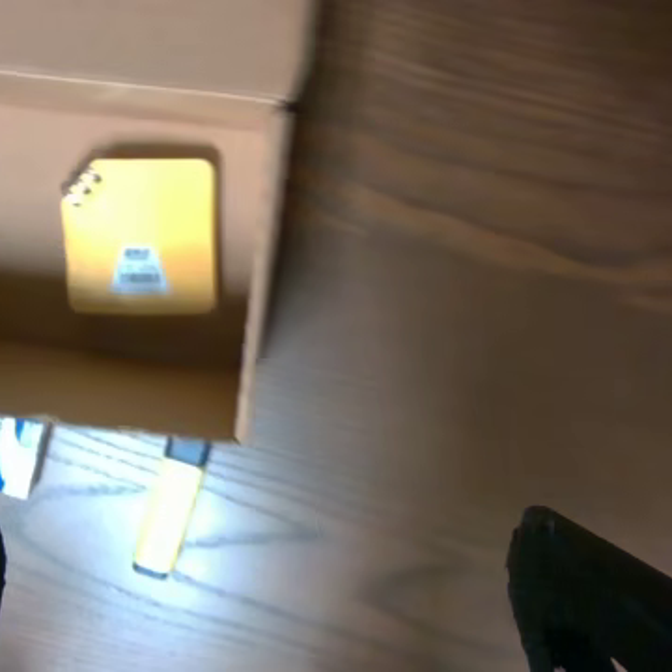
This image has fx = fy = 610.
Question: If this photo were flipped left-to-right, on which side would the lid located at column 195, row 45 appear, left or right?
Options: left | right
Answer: right

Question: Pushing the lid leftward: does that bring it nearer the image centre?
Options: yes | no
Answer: no

